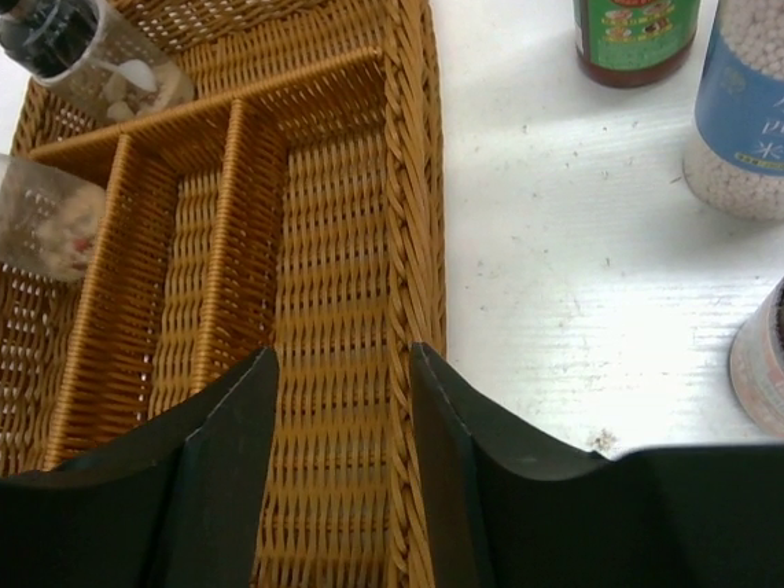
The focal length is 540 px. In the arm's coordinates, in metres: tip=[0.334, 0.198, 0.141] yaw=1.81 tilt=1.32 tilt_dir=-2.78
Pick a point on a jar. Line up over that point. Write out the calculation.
Jar: at (775, 366)
Where the gripper would land: (456, 423)
Gap right in the picture: about 0.112 m
Gap up in the picture: about -0.002 m
Picture right, in the arm's axes = (cos(yaw), sin(yaw)) = (cos(1.81), sin(1.81)) = (-0.237, 0.972)
Picture up, in the arm's axes = (-sin(yaw), cos(yaw)) = (-0.972, -0.237)
Move = gap right * picture right + gap up * picture up = 0.112 * (-0.237, 0.972) + (-0.002) * (-0.972, -0.237) = (-0.025, 0.109) m
Goal = tip + move = (0.334, 0.198) + (-0.025, 0.109) = (0.309, 0.307) m
Distance to move = sqrt((-0.025)^2 + 0.109^2) = 0.112 m
Lined up before the move (within 0.02 m)? 0.112 >= 0.02, so no
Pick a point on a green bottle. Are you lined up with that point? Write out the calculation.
Green bottle: at (633, 17)
Where the gripper would land: (456, 423)
Gap right in the picture: about 0.104 m
Gap up in the picture: about 0.152 m
Picture right, in the arm's axes = (cos(yaw), sin(yaw)) = (cos(1.81), sin(1.81)) = (-0.237, 0.972)
Picture up, in the arm's axes = (-sin(yaw), cos(yaw)) = (-0.972, -0.237)
Move = gap right * picture right + gap up * picture up = 0.104 * (-0.237, 0.972) + 0.152 * (-0.972, -0.237) = (-0.172, 0.065) m
Goal = tip + move = (0.334, 0.198) + (-0.172, 0.065) = (0.162, 0.263) m
Distance to move = sqrt((-0.172)^2 + 0.065^2) = 0.184 m
Lined up (within 0.02 m)? 0.184 >= 0.02, so no
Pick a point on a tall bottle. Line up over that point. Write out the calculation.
Tall bottle: at (758, 106)
Where the gripper would land: (456, 423)
Gap right in the picture: about 0.124 m
Gap up in the picture: about 0.076 m
Picture right, in the arm's axes = (cos(yaw), sin(yaw)) = (cos(1.81), sin(1.81)) = (-0.237, 0.972)
Picture up, in the arm's axes = (-sin(yaw), cos(yaw)) = (-0.972, -0.237)
Move = gap right * picture right + gap up * picture up = 0.124 * (-0.237, 0.972) + 0.076 * (-0.972, -0.237) = (-0.103, 0.103) m
Goal = tip + move = (0.334, 0.198) + (-0.103, 0.103) = (0.231, 0.301) m
Distance to move = sqrt((-0.103)^2 + 0.103^2) = 0.146 m
Lined up before the move (within 0.02 m)? 0.146 >= 0.02, so no
